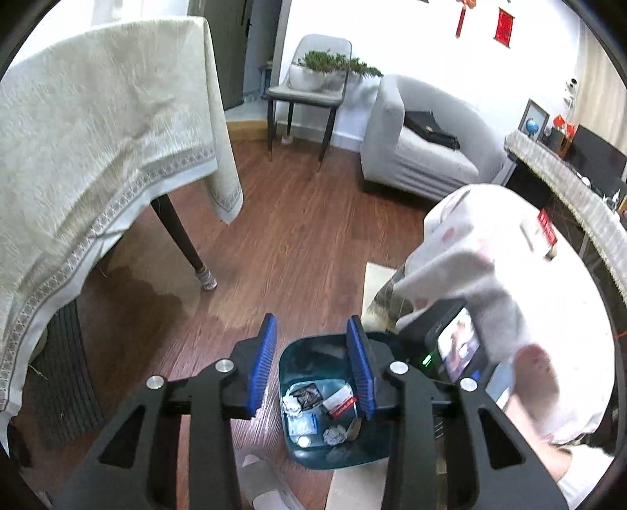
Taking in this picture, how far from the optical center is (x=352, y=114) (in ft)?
4.698

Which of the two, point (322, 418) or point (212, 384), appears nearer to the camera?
point (212, 384)

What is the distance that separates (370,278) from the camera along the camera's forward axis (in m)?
0.845

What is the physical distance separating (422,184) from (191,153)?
1.064 m

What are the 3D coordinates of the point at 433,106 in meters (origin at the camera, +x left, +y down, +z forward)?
(-0.768, -0.965, 1.142)

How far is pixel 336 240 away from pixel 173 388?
90.5 centimetres

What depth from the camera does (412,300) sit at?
36.4 cm

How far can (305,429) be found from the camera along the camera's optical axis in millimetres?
476

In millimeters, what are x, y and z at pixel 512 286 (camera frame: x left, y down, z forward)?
(-218, 29, 192)

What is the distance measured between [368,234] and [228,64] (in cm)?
224.7

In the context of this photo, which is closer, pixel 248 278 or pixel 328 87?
pixel 248 278

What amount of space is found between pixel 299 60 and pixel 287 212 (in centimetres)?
85.8

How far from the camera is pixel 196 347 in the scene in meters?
0.594

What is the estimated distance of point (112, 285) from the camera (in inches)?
25.59

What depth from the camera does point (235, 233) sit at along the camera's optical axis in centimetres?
90.1

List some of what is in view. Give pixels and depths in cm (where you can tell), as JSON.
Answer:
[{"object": "dark leg", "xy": [184, 243], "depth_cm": 55.5}, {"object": "red-and-white packet", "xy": [340, 400], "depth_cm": 52.2}, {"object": "cream tablecloth", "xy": [98, 137]}, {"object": "chair", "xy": [306, 98], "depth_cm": 103.7}, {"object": "grey sofa", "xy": [423, 149], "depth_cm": 94.2}]

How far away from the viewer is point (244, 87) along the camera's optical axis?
85.87 inches
